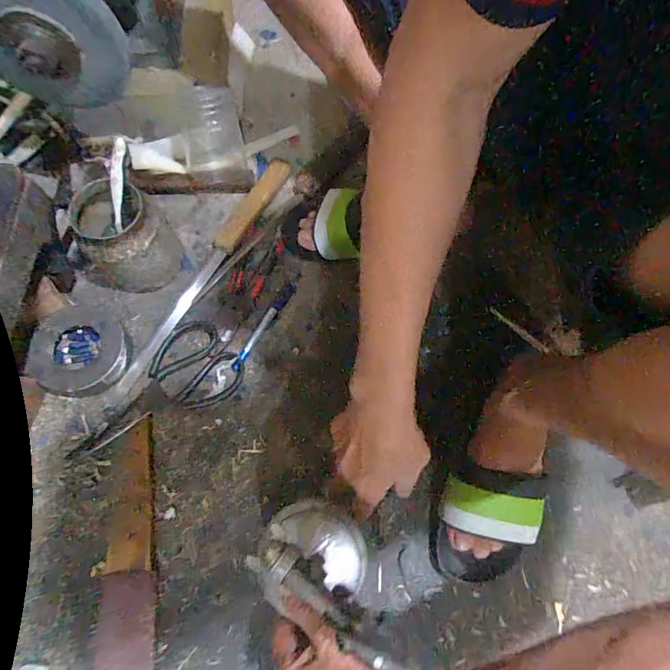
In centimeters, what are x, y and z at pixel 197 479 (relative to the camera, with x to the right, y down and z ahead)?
(-15.9, 16.6, 49.4)

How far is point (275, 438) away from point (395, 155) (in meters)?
0.357

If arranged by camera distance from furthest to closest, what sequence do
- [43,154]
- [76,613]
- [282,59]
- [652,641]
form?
[282,59] → [43,154] → [76,613] → [652,641]

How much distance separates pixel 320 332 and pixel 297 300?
0.054 m

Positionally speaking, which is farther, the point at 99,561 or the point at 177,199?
the point at 177,199

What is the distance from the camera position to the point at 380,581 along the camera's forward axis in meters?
0.460

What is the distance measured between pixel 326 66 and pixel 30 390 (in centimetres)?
49.6

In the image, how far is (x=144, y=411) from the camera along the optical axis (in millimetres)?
500

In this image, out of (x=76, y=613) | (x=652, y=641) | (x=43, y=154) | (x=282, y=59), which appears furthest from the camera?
(x=282, y=59)

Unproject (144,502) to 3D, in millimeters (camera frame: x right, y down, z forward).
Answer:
(-214, 188, 481)

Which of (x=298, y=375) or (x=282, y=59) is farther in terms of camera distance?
(x=282, y=59)

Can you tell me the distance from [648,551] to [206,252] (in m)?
0.649

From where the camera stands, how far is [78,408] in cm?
51.7

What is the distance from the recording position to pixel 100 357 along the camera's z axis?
0.536 metres

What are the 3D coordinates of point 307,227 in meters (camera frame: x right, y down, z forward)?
(-0.037, -0.147, 0.583)

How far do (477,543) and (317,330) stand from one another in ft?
0.991

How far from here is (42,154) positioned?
0.605 metres

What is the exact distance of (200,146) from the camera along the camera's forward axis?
0.623 metres

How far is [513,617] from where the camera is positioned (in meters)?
0.451

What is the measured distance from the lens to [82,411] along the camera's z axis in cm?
51.6

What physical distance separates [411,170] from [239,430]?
36.5 cm

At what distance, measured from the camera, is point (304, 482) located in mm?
488
